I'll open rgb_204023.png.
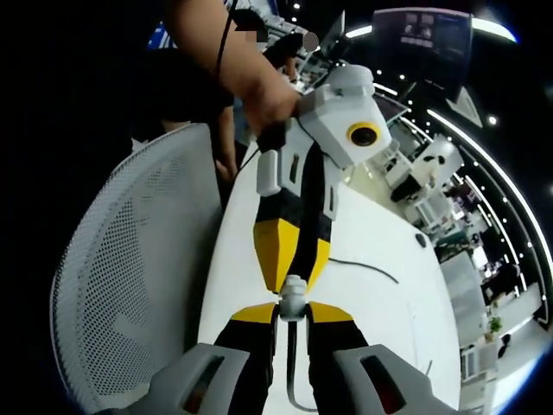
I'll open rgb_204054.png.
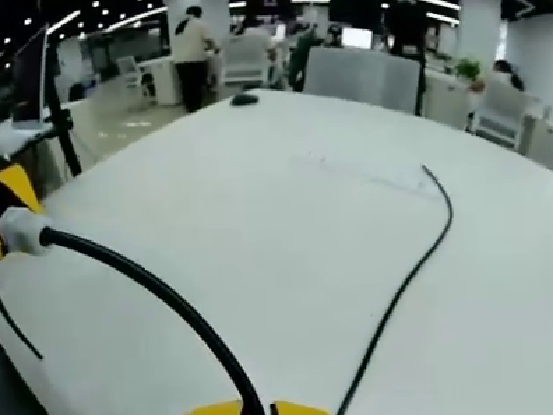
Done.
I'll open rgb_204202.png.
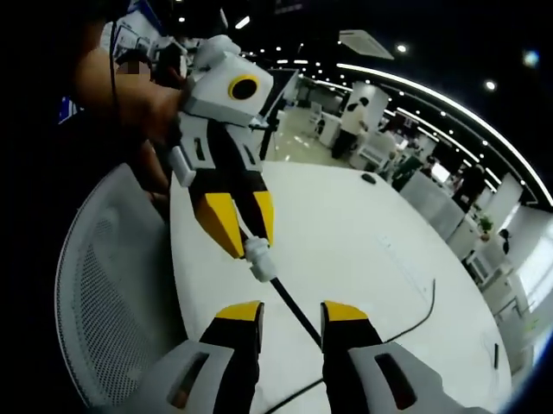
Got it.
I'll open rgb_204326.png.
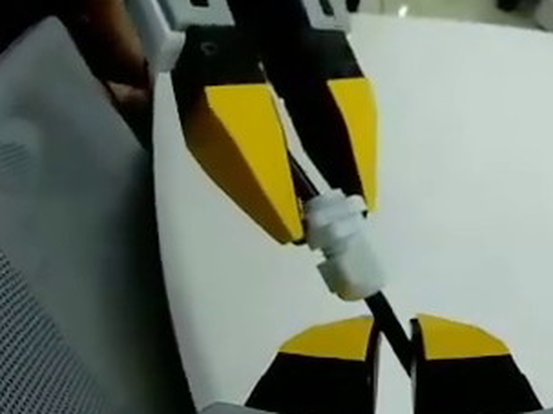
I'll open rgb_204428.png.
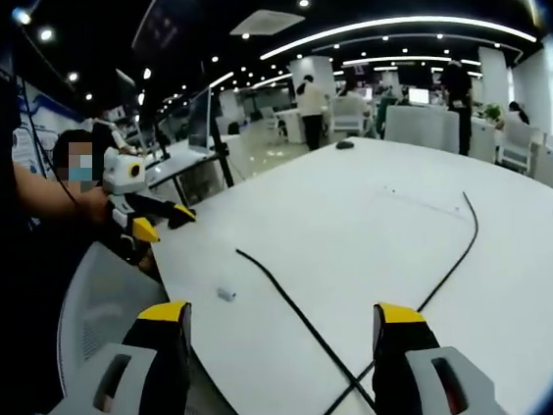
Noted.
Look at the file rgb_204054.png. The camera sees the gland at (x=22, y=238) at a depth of 10 centimeters.
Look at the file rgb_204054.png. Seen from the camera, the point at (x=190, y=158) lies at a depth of 62 centimeters.
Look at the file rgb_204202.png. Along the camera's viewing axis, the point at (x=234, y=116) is 16 centimeters out.
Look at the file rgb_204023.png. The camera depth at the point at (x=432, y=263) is 75 centimeters.
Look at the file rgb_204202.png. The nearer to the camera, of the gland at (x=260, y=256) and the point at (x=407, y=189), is the gland at (x=260, y=256).
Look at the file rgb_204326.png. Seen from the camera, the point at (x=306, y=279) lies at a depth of 31 centimeters.
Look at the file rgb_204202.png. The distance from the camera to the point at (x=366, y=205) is 70 centimeters.
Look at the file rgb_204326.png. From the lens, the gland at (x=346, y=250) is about 11 centimeters away.
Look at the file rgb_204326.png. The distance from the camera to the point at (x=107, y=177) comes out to 33 centimeters.
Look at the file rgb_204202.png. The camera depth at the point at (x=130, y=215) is 23 centimeters.
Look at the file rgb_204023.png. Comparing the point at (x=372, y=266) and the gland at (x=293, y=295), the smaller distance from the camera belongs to the gland at (x=293, y=295).
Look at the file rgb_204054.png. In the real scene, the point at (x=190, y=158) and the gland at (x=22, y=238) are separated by 54 centimeters, point to point.
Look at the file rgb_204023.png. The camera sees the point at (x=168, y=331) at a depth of 17 centimeters.
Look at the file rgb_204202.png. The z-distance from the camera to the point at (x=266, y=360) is 21 centimeters.
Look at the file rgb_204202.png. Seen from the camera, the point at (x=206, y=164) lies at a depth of 13 centimeters.
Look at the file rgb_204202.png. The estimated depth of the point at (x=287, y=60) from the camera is 429 centimeters.
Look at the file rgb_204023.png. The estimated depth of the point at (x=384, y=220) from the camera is 68 centimeters.
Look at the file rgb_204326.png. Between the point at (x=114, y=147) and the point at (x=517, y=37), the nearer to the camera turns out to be the point at (x=114, y=147).
